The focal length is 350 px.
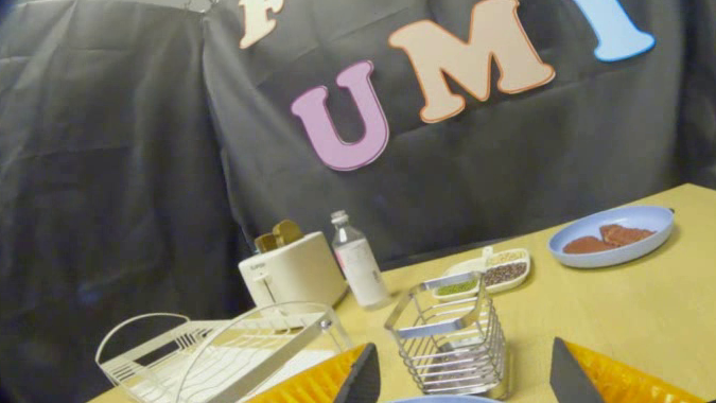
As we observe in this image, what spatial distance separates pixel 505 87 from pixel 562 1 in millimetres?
318

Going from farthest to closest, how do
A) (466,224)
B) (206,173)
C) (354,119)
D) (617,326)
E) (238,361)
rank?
(206,173)
(354,119)
(466,224)
(238,361)
(617,326)

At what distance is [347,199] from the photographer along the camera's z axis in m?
1.021

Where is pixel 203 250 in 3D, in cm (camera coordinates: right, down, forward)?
(-49.7, 16.3, 100.3)

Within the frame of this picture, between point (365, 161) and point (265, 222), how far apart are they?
41.4 centimetres

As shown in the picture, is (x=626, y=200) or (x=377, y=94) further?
(x=377, y=94)

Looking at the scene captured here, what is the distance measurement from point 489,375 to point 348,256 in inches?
14.40

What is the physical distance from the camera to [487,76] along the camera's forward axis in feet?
2.496

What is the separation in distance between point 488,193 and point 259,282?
0.583 m

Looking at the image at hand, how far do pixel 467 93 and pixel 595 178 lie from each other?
39.5cm

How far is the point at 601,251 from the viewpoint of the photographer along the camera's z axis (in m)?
0.379

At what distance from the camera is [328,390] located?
0.109m

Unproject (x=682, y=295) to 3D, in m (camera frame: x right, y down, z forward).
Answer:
(0.301, 0.107, 0.212)

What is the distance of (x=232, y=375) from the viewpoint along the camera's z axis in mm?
444

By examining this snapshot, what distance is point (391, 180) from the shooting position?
37.25 inches

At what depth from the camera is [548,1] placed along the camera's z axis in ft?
2.091

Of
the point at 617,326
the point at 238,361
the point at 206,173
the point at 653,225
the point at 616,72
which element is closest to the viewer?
the point at 617,326

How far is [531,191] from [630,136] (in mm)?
289

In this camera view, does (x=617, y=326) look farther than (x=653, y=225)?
No

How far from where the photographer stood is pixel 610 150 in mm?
622

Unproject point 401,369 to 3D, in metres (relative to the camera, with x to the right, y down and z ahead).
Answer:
(0.035, 0.211, 0.341)

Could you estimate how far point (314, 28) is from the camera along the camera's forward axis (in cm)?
98.2

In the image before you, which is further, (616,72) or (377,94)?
(377,94)
